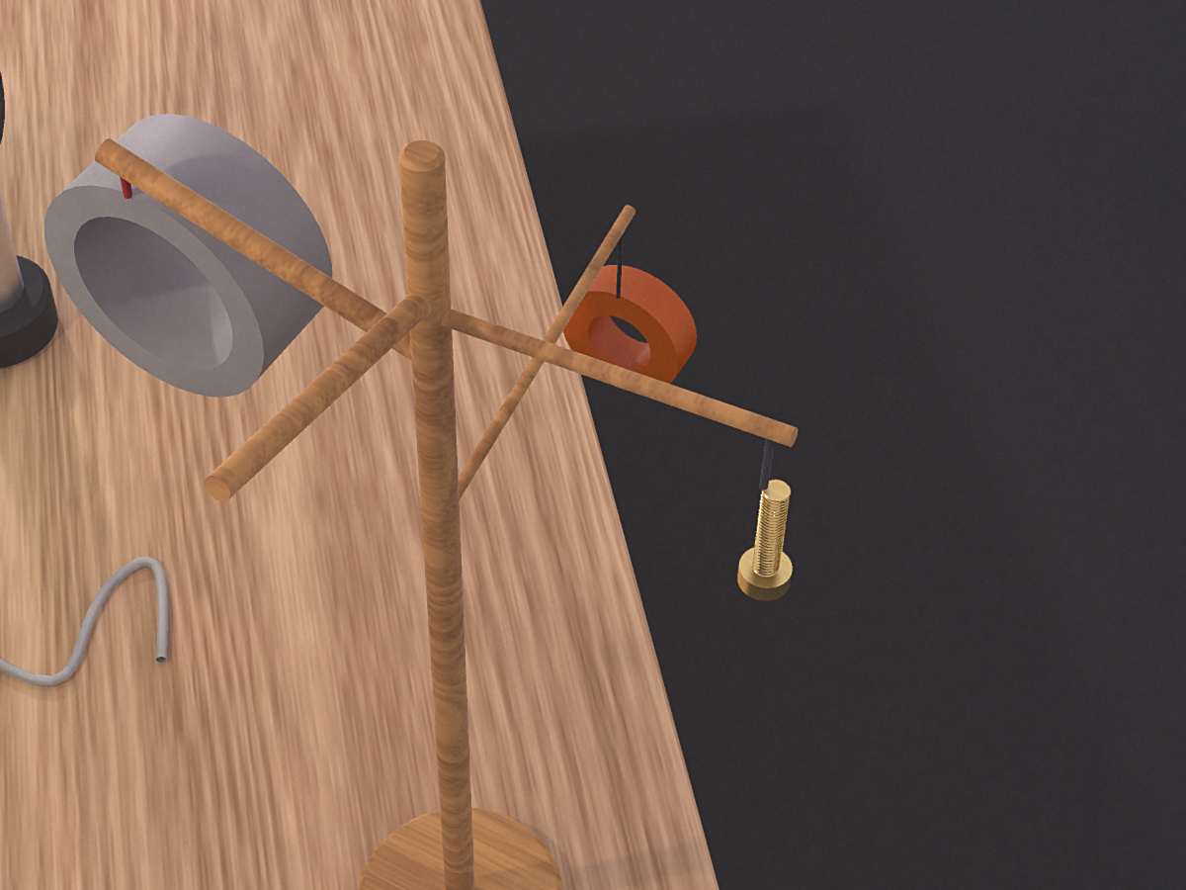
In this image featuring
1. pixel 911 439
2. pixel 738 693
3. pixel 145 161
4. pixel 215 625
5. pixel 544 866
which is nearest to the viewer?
pixel 145 161

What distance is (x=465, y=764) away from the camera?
0.956 meters

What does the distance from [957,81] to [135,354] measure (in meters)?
2.008

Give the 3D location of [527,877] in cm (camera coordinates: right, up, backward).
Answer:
(-3.4, -22.2, -106.4)

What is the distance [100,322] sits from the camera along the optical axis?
0.852m

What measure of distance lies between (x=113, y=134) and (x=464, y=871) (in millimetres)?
659

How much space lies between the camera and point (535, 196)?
8.330 feet

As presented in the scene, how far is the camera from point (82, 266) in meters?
0.834

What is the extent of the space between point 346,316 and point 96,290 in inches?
5.64

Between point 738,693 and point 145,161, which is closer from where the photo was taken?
point 145,161

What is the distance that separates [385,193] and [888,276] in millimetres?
1155

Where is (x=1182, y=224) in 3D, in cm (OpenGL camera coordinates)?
(71.9, 26.8, -253.2)

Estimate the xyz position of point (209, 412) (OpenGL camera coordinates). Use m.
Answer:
(-0.237, 0.020, -1.284)

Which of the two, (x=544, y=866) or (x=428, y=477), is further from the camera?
(x=544, y=866)

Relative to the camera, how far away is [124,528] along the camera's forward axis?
4.014 ft

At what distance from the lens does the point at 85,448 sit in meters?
1.263

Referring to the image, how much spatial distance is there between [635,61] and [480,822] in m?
1.773

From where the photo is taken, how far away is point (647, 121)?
2.635 metres

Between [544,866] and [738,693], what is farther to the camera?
[738,693]

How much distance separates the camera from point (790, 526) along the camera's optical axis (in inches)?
87.10

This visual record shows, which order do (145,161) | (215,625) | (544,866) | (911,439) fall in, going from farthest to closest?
(911,439), (215,625), (544,866), (145,161)

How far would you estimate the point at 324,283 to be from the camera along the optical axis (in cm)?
75.4

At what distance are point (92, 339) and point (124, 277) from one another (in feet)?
1.592
